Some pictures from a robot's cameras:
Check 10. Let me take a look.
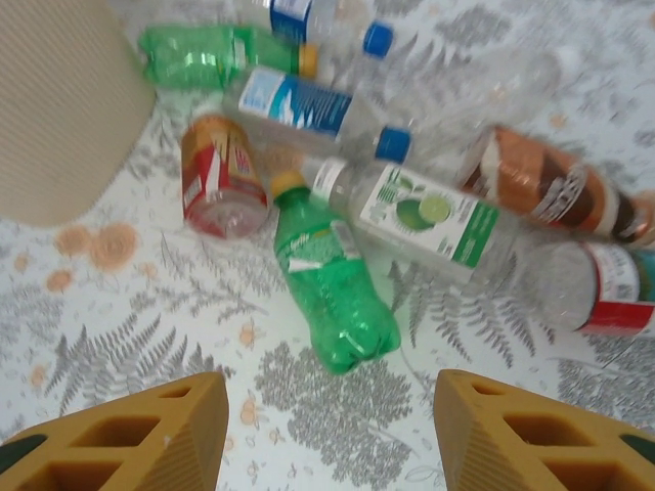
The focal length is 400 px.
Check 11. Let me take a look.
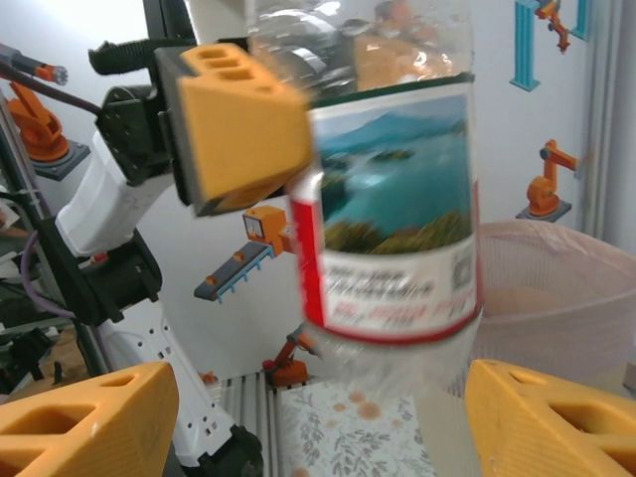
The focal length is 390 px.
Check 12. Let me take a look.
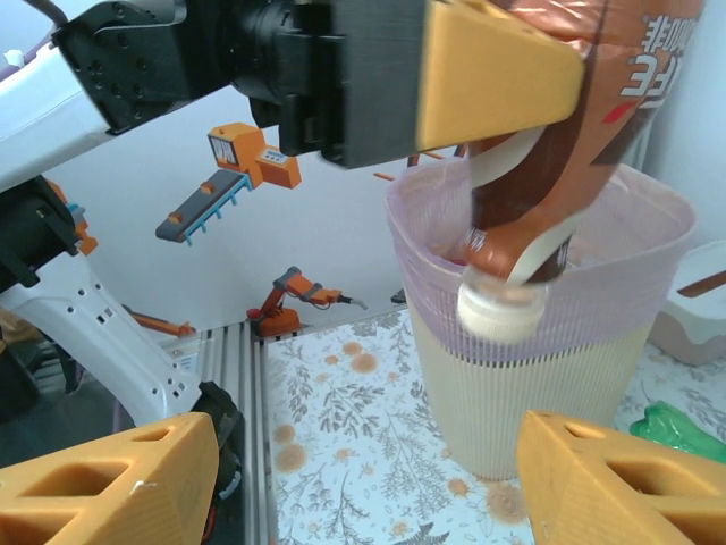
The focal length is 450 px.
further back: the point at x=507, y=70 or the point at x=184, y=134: The point at x=184, y=134
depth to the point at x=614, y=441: 76 mm
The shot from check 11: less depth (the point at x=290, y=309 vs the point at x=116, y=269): The point at x=116, y=269
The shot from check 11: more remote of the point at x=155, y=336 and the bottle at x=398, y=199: The point at x=155, y=336
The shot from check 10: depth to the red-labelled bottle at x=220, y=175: 298 mm
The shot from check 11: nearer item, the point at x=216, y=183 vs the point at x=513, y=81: The point at x=216, y=183
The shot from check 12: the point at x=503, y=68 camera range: 109 mm
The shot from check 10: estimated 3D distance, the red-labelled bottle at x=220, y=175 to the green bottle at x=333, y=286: 117 mm
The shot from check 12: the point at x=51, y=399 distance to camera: 719 mm
